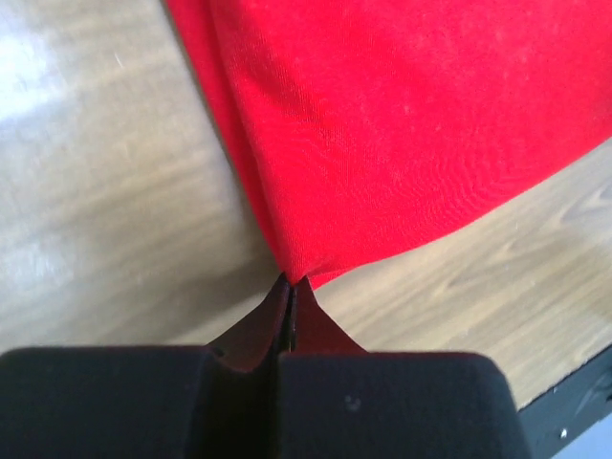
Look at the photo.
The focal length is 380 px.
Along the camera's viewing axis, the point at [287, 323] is 10 cm out.
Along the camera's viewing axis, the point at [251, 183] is 13 cm out.
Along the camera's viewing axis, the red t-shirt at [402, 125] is 15 cm out.
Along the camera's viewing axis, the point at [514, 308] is 25 cm out.
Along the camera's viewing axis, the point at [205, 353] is 4 cm out.
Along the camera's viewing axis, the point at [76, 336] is 13 cm out.
